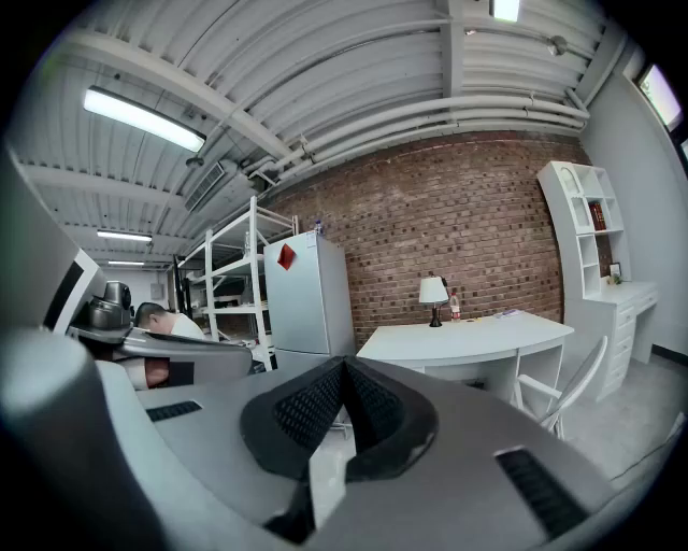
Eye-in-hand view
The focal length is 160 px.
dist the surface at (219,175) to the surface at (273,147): 0.73 metres
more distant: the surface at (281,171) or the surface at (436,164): the surface at (281,171)
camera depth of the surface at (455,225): 1.21 metres
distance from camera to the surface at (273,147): 1.42 metres
